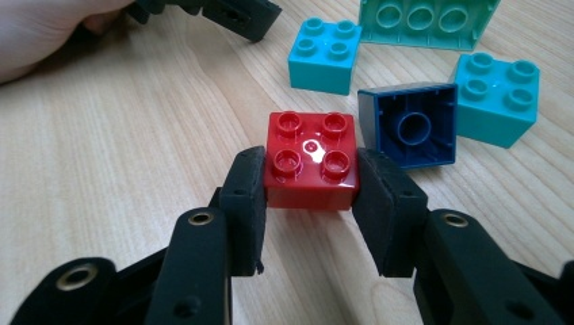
[INFO] nearest pick (the spot at pixel (546,217), the spot at pixel (192,294)): The spot at pixel (192,294)
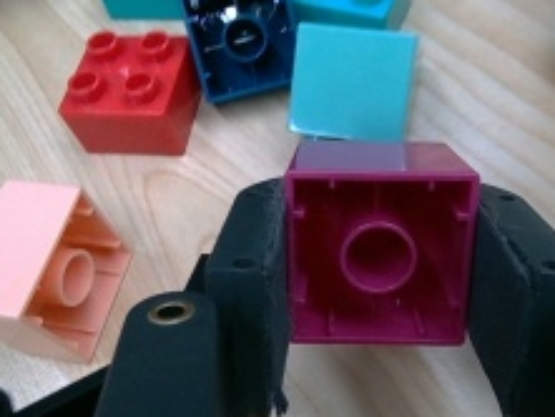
[INFO] nearest pick (the spot at pixel (264,295), the spot at pixel (209,239)): The spot at pixel (264,295)
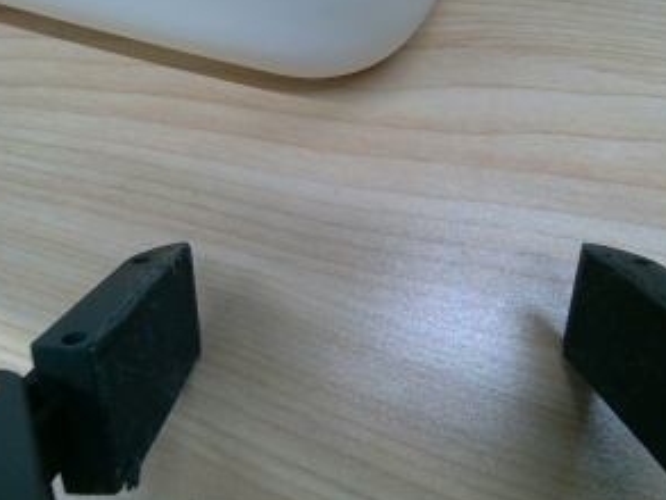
[INFO] nearest pick (the spot at pixel (426,267), the spot at pixel (639,69)): The spot at pixel (426,267)
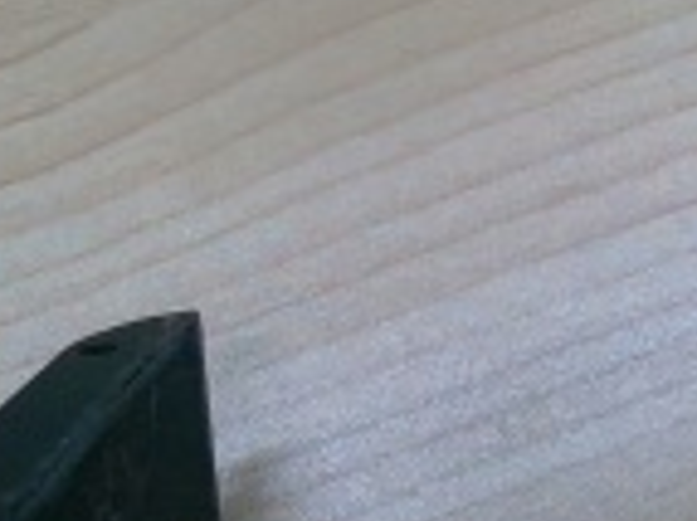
[INFO] nearest pick (the spot at pixel (333,338), the spot at pixel (382,36)): The spot at pixel (333,338)
